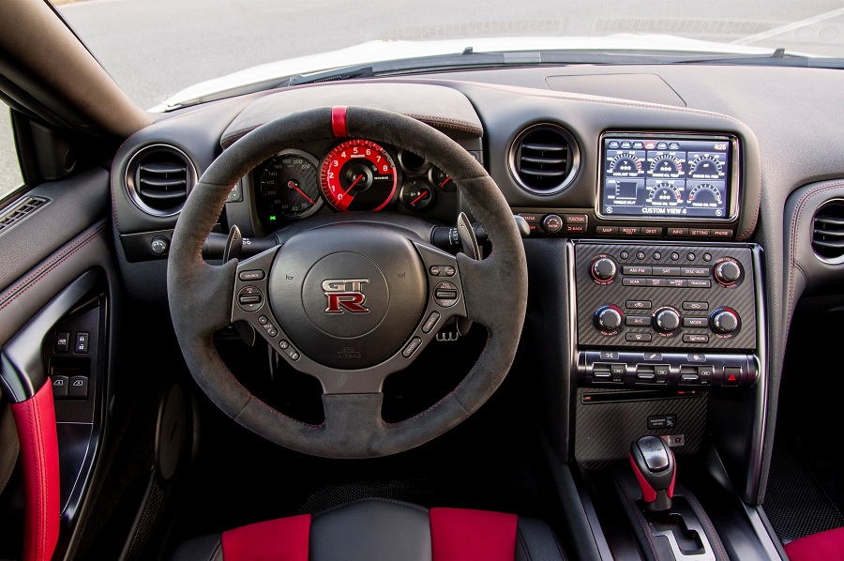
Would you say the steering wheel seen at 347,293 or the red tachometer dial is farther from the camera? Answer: The red tachometer dial
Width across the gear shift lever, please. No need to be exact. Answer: 5 cm
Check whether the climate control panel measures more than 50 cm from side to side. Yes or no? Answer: No
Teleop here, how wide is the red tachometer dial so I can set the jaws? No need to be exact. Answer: 10 cm
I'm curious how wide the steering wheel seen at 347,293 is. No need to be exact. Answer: 39 cm
